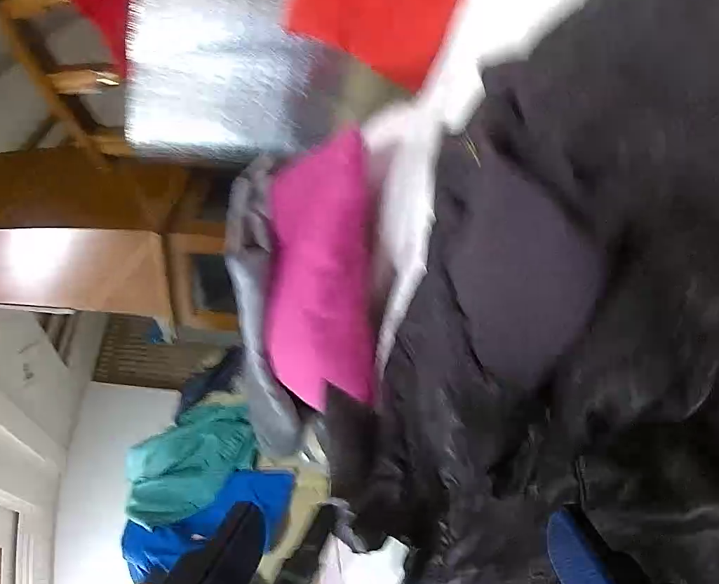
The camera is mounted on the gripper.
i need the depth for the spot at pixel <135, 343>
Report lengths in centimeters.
approx. 460.4 centimeters
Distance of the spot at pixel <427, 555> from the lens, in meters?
approx. 0.293 meters
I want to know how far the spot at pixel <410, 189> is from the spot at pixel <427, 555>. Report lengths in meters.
approx. 0.414 meters
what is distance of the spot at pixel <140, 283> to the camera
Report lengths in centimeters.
approx. 110.7 centimeters
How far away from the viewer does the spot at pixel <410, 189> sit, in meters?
approx. 0.532 meters
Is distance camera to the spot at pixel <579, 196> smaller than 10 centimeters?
no
